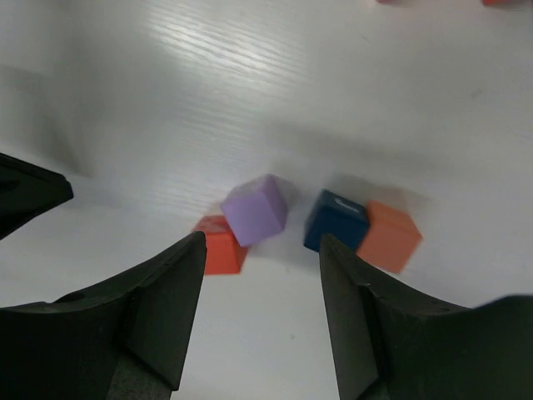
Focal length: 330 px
Q1. If the red block at (221,246) were shoved sideways into the dark blue block at (336,219), which side of the red block at (221,246) would take the hit, right or left, as the camera sees it?
[A] right
[B] left
A1. [A]

Q2. If the dark blue block at (336,219) is going to bump into the red block at (221,246) by moving sideways, it has to move which way in the picture, left or right?
[A] left
[B] right
A2. [A]

Q3. Which piece, left or right, would the orange block at (389,236) land in if the picture were sliced top to bottom at a point between the orange block at (389,236) and the purple block at (256,210)?
[A] right
[B] left
A3. [A]

Q4. Does a leftward nudge carry the orange block at (389,236) toward the centre or away from the centre of the image?
[A] away from the centre
[B] toward the centre
A4. [B]

